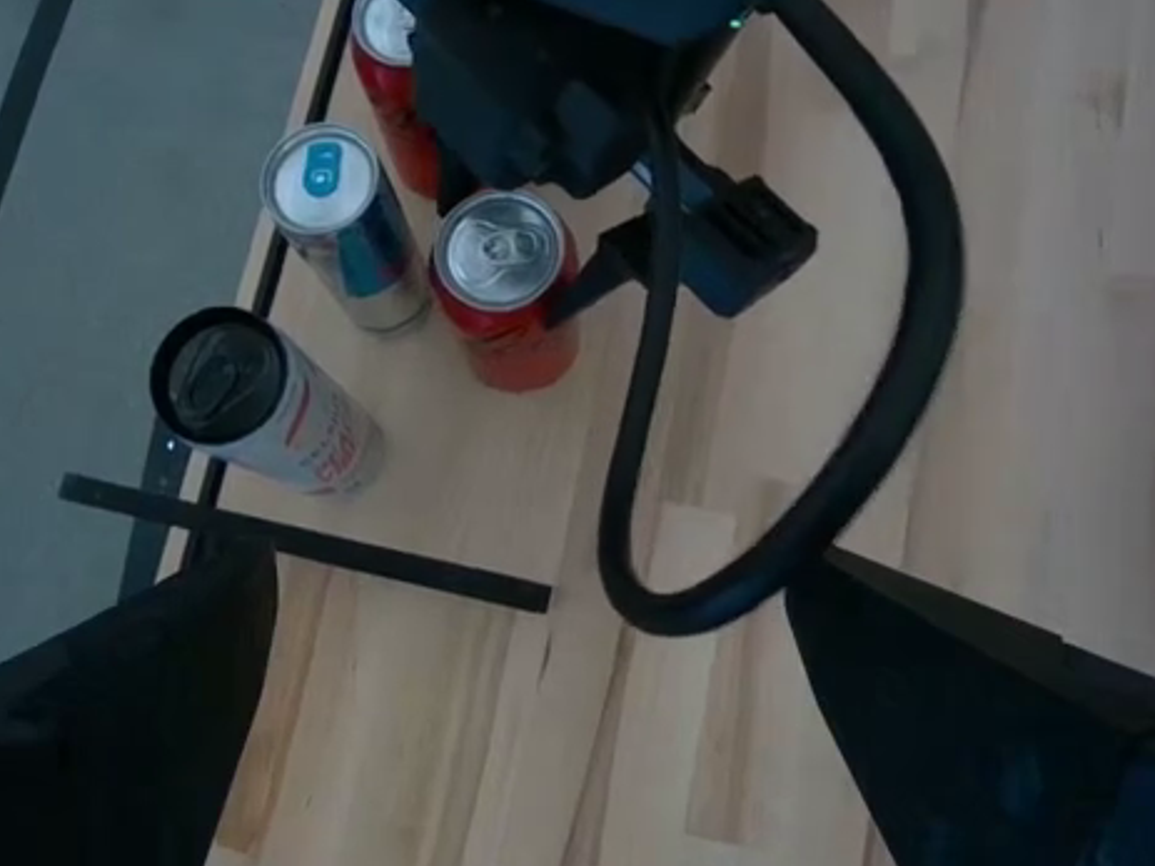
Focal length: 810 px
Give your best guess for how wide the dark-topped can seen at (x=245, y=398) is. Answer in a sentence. Measured across, the dark-topped can seen at (x=245, y=398) comes to 2.0 inches.
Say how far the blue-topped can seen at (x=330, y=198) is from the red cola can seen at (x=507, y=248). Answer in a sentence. The blue-topped can seen at (x=330, y=198) and the red cola can seen at (x=507, y=248) sit about 3.0 inches from each other.
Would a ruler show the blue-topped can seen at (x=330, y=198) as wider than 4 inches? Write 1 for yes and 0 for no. 0
